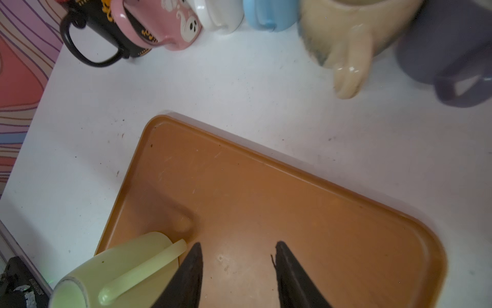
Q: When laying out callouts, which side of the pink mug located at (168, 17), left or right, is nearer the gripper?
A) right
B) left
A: A
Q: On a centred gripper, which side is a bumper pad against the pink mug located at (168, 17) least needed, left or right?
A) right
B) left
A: A
